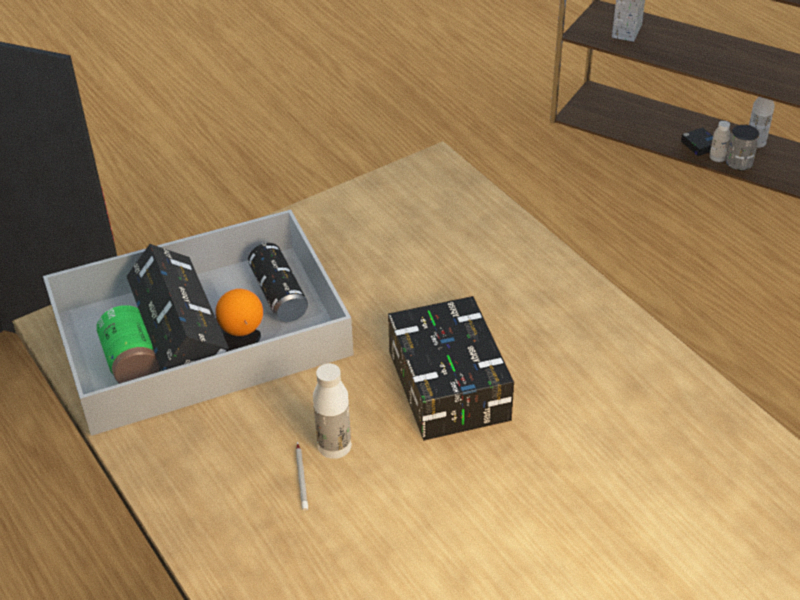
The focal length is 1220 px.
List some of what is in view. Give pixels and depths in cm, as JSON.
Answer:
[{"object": "jar", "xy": [126, 344], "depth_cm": 167.9}, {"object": "bottle", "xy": [331, 413], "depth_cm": 155.9}]

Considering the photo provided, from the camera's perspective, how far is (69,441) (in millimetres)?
2761

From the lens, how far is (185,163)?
3510 mm

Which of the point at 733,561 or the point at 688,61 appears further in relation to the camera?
the point at 688,61

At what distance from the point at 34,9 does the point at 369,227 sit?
8.662 feet

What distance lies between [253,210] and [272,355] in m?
1.702

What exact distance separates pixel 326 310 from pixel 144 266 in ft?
0.894

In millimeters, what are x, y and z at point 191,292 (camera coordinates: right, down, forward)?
(-296, -11, 1741)

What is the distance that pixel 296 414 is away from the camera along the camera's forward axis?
5.505 ft

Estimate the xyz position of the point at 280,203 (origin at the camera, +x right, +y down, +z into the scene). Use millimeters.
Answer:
(-329, -265, 3370)

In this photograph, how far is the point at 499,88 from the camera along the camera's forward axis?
376.0 centimetres

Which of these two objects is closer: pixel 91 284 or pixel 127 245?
pixel 91 284

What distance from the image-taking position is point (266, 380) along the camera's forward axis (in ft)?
5.646

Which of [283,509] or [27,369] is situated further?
[27,369]

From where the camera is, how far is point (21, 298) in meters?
2.906

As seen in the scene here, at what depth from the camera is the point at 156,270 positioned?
1741mm

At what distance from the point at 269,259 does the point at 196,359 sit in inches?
8.78

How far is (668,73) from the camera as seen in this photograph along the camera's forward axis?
12.482ft
